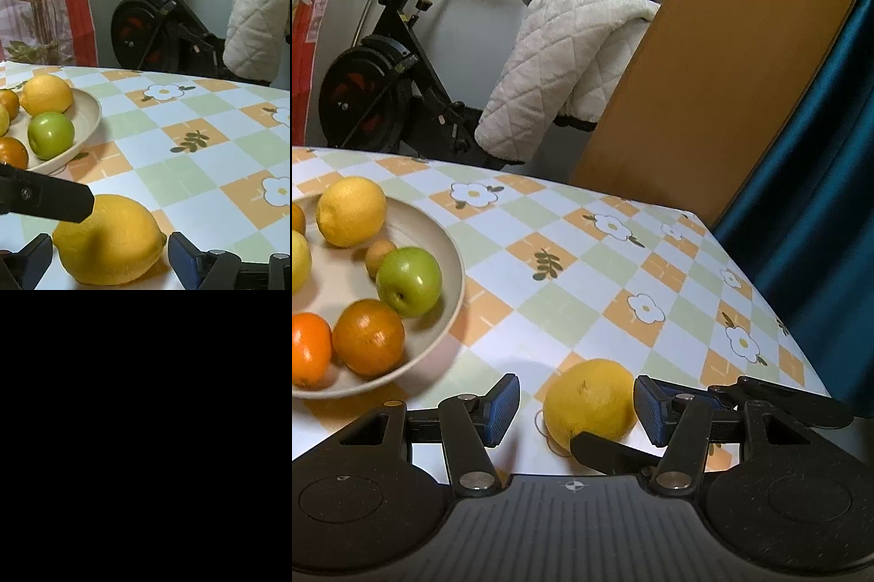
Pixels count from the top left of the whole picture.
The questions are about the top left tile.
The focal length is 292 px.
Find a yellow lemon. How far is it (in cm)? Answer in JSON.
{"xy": [110, 241], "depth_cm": 13.7}
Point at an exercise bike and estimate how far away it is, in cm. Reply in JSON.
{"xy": [162, 27], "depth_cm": 109.6}
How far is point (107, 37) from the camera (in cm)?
149.9
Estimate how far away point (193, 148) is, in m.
0.284
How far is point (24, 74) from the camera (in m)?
0.540
